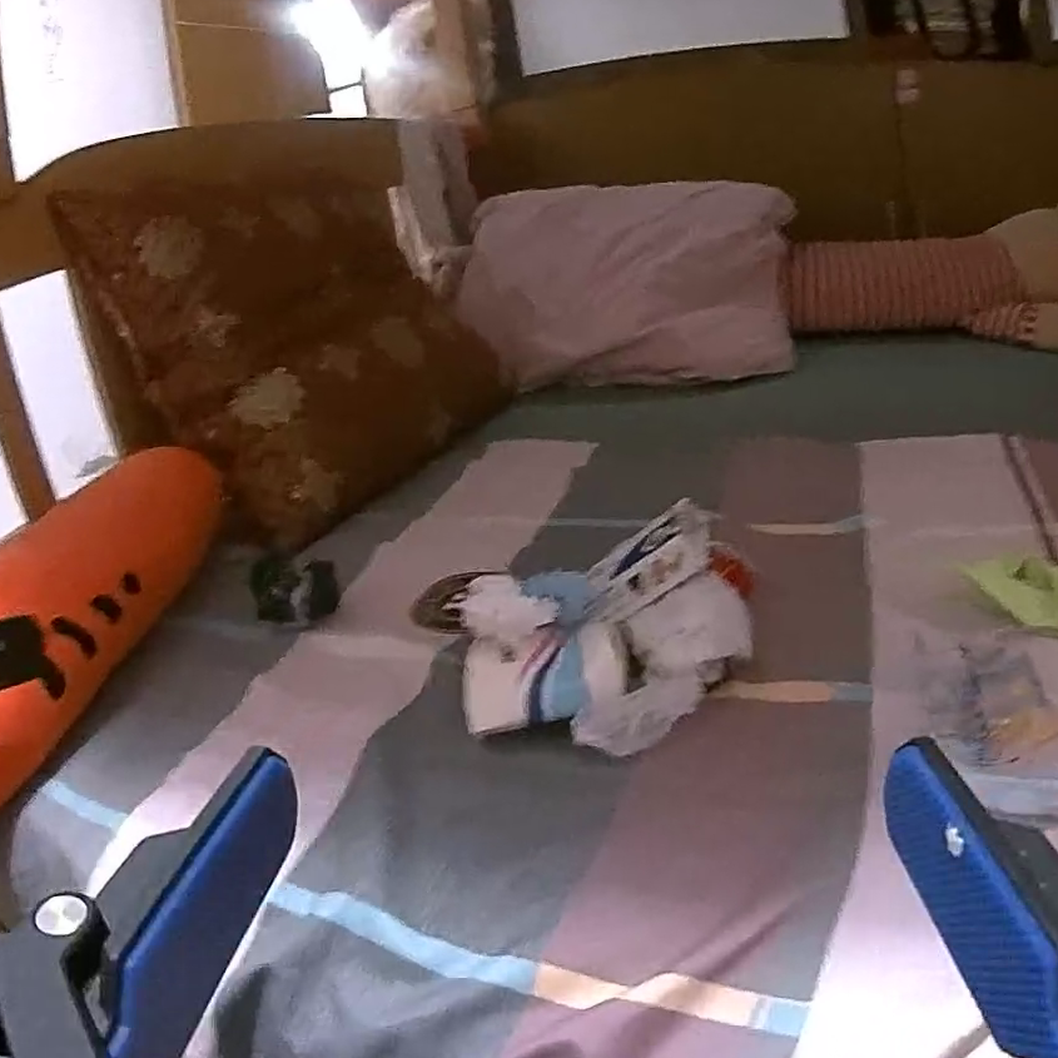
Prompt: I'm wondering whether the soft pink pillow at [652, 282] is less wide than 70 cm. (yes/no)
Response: yes

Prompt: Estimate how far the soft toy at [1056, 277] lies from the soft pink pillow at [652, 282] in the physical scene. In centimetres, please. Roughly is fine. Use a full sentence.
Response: Measured in 3D, the distance from the soft pink pillow at [652, 282] to the soft toy at [1056, 277] is 63 cm.

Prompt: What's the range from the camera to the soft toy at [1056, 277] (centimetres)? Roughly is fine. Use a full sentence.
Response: Relative to the camera, the soft toy at [1056, 277] sits at a depth of 99 cm.

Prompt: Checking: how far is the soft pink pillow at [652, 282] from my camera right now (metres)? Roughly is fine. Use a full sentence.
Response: In this image, the depth of the soft pink pillow at [652, 282] is roughly 1.05 m.

